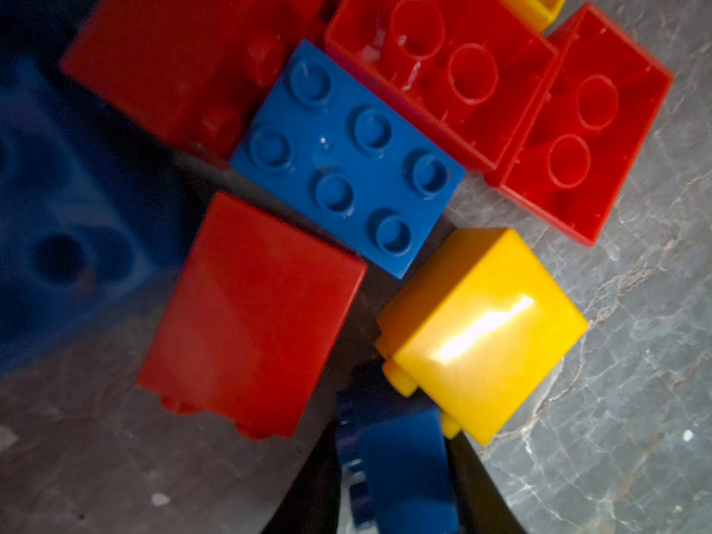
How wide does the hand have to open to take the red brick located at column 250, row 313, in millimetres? 31 mm
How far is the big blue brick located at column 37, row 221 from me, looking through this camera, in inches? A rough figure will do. 2 in
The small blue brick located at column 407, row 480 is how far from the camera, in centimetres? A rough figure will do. 7 cm
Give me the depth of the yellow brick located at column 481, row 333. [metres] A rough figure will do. 0.07 m
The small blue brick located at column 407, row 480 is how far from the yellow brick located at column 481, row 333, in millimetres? 36 mm
